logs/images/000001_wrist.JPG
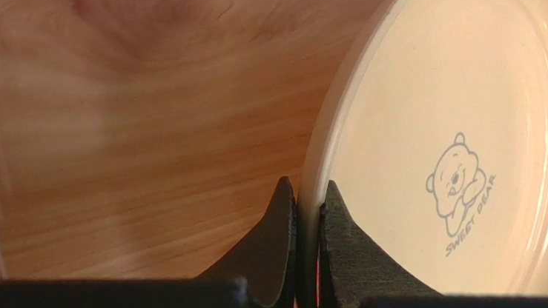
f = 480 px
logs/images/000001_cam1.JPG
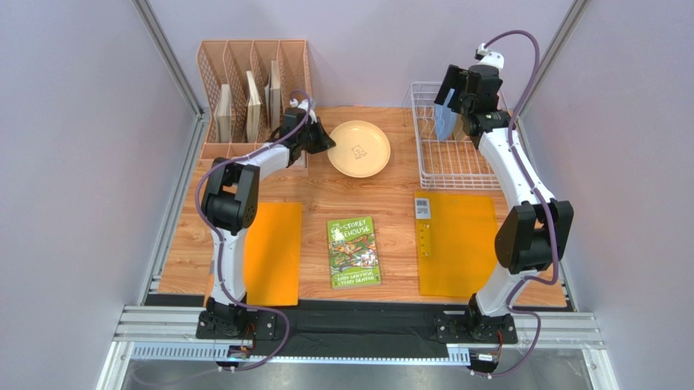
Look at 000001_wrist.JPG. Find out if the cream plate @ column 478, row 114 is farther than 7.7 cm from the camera yes
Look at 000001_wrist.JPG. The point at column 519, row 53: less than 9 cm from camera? no
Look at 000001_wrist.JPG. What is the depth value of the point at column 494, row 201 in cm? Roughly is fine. 20
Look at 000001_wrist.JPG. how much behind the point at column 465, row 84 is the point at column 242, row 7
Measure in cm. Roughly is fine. 3
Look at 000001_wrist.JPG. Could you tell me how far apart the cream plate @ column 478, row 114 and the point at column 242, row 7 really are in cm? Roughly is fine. 11
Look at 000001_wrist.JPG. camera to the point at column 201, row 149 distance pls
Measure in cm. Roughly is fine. 21
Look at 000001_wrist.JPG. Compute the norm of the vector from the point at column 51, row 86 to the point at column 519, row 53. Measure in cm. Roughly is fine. 18
